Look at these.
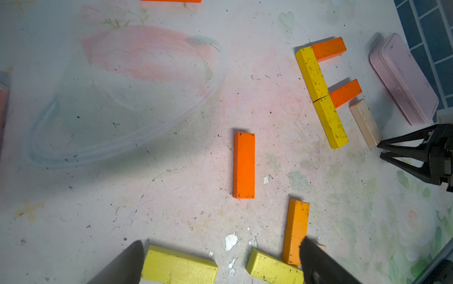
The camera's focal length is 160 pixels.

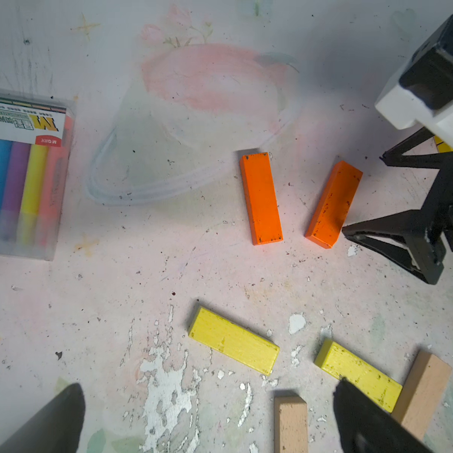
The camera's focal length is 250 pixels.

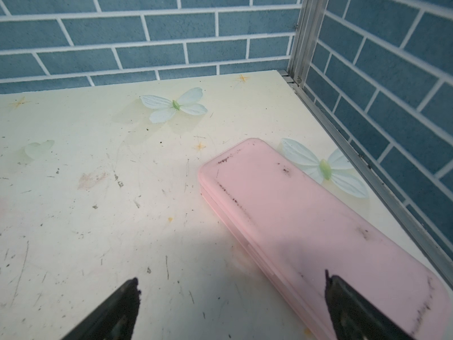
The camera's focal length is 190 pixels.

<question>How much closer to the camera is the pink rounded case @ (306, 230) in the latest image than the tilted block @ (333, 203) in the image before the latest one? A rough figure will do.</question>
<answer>12 cm</answer>
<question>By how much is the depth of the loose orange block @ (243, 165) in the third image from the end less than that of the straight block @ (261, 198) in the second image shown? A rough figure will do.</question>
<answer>4 cm</answer>
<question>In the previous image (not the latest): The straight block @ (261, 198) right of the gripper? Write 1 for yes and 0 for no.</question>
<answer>1</answer>
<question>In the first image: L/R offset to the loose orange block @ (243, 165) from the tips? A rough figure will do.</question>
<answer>3 cm right</answer>
